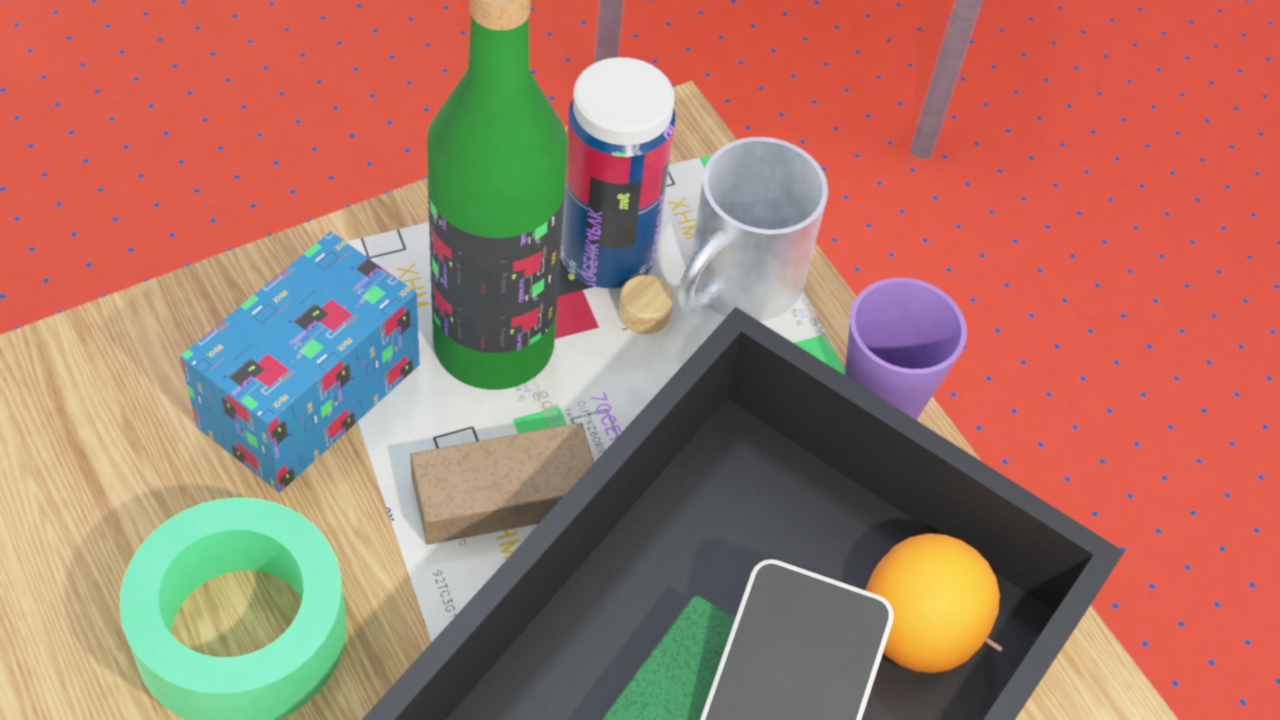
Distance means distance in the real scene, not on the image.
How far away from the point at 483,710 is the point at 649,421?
18.3cm

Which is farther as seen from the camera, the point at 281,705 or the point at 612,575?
the point at 612,575

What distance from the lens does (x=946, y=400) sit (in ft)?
6.091

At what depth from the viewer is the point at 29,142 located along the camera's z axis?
1.956 m

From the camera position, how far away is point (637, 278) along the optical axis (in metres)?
1.111

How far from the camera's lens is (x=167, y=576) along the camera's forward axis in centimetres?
94.8

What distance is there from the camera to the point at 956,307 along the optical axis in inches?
40.76

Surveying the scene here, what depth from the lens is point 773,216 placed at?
3.763ft

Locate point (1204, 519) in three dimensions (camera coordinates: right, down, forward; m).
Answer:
(0.576, 0.163, 1.798)

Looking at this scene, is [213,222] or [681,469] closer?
[681,469]

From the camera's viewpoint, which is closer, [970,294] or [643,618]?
[643,618]

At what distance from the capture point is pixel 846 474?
1059 millimetres

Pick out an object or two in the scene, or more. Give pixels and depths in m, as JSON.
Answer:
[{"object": "bottle", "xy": [496, 209], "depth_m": 0.937}, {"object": "cylinder", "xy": [645, 304], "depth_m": 1.100}]

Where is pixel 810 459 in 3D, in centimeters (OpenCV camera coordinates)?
(10.3, 6.0, 106.6)

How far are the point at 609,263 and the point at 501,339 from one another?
0.103 metres

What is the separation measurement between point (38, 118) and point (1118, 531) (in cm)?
125.6

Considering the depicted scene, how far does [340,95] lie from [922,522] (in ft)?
3.883

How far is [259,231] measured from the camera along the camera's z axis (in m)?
1.911
